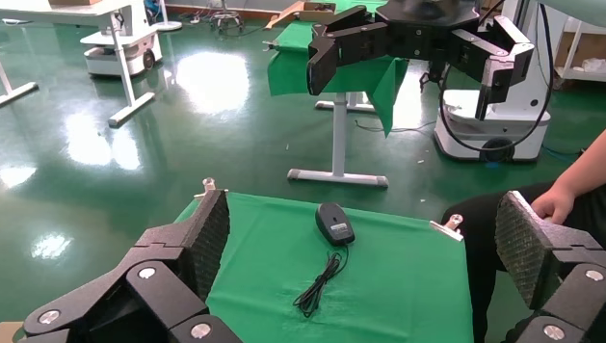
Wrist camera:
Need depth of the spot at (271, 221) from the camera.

That's 90.0 cm.

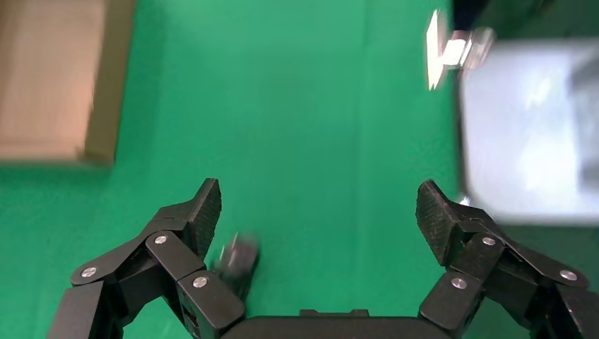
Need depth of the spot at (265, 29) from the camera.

That's 36.6 cm.

